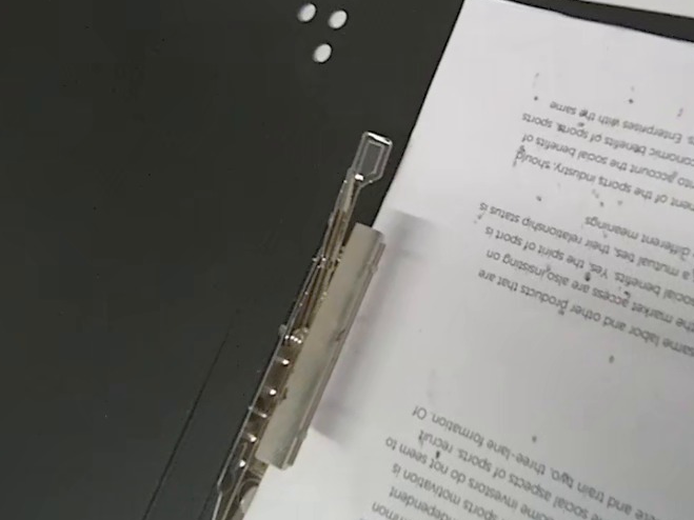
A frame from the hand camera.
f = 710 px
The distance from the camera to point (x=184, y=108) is 0.30 meters.
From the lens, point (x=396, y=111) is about 0.25 meters away.
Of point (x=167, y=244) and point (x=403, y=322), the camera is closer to point (x=403, y=322).
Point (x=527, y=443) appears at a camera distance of 0.20 meters.
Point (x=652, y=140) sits 0.21 meters from the camera.
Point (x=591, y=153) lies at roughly 0.22 meters from the camera.
